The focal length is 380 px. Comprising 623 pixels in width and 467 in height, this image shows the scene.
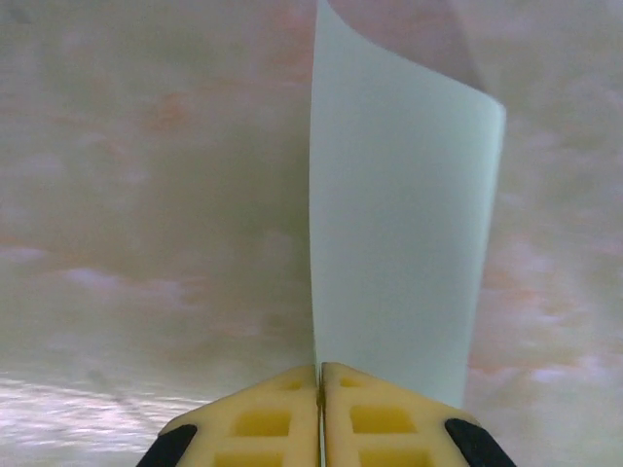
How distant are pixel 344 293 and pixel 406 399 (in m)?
0.067

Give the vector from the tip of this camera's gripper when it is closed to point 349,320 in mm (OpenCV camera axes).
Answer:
(11, -5, 45)

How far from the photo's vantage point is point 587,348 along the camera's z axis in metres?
0.163

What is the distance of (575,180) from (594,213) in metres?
0.017

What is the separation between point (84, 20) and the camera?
0.376 ft

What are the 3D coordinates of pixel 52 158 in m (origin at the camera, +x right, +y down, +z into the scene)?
(-0.080, -0.023, 0.115)

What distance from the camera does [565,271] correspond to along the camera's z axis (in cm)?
15.8

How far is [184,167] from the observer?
0.123m

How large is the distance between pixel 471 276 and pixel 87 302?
137 mm

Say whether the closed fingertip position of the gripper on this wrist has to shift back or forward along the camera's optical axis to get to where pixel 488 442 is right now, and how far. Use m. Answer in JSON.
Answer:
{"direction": "back", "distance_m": 0.035}

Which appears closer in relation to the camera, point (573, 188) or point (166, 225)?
point (166, 225)

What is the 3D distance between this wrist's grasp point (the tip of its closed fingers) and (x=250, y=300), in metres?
0.046

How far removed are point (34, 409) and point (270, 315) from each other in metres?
0.078

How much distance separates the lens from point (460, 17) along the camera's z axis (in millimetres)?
142

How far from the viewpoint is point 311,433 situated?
62 mm

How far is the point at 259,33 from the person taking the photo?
0.126m

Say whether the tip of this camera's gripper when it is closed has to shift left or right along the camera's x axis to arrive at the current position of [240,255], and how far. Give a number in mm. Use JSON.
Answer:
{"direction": "left", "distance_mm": 27}

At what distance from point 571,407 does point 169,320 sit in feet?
0.557

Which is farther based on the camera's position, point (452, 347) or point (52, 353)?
point (452, 347)

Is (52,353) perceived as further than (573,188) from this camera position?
No

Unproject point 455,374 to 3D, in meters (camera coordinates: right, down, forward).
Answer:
(0.056, 0.055, 0.149)

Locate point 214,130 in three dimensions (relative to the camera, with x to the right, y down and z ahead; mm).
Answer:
(-33, -34, 125)

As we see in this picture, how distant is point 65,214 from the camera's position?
116mm

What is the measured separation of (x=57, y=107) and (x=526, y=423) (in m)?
0.209

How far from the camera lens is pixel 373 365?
141 millimetres
